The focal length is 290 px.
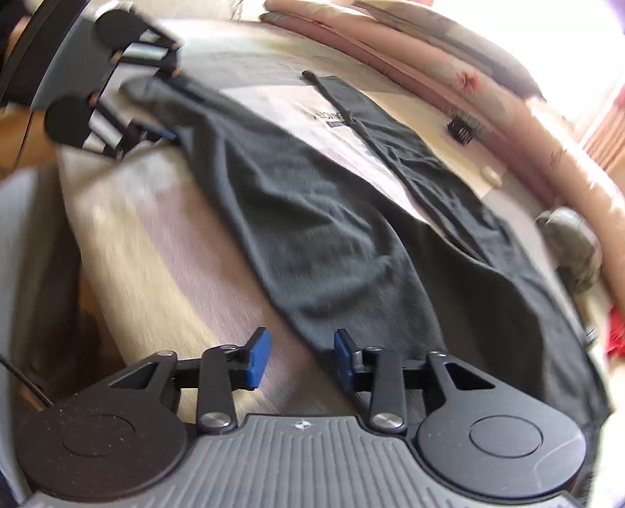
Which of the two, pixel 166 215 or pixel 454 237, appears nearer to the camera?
pixel 166 215

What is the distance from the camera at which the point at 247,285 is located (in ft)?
0.608

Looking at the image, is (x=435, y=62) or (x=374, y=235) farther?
(x=435, y=62)

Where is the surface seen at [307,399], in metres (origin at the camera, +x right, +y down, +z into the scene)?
(0.002, 0.073, 0.153)

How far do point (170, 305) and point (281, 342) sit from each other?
0.071m

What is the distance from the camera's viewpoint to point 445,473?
3.9cm

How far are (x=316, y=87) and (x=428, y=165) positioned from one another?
0.252 meters

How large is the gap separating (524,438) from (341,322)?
5.69 inches

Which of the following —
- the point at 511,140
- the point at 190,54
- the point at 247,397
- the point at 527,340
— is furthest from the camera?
the point at 511,140

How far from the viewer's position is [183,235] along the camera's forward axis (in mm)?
193

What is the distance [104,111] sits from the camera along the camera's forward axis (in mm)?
164

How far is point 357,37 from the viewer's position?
0.777 m

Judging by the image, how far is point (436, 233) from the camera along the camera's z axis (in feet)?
0.796

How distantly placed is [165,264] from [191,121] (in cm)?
17.7

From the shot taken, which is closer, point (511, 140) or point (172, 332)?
point (172, 332)

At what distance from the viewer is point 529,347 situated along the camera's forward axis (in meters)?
0.180

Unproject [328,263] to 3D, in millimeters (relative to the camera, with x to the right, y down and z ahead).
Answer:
(17, -4, 206)

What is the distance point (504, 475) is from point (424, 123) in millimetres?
677

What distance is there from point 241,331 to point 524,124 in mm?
850

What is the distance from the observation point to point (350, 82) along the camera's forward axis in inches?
22.23

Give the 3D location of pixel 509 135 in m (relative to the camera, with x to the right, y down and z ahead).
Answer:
(0.571, -0.371, 0.595)

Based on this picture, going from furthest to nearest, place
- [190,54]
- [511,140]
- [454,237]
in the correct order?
[511,140]
[190,54]
[454,237]

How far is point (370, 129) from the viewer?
16.66 inches
